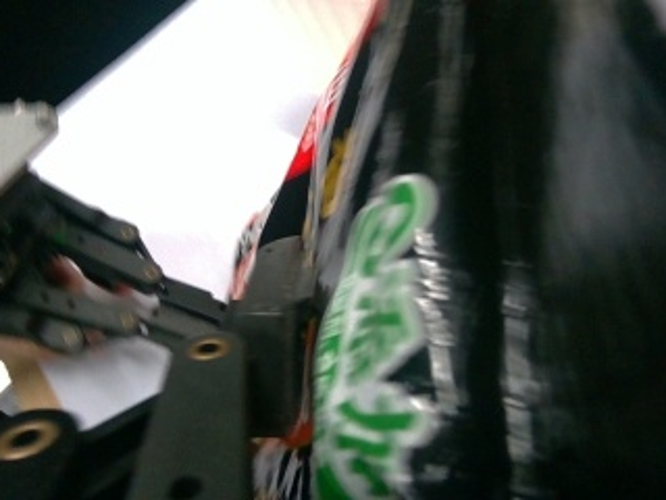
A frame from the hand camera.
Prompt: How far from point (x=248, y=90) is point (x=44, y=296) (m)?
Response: Approximately 0.211m.

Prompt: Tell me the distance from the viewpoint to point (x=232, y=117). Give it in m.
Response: Approximately 0.326m.

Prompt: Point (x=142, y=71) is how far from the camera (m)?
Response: Approximately 0.401m.

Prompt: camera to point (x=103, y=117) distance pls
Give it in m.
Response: Approximately 0.380m.

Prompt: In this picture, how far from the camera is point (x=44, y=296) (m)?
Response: Approximately 0.188m.

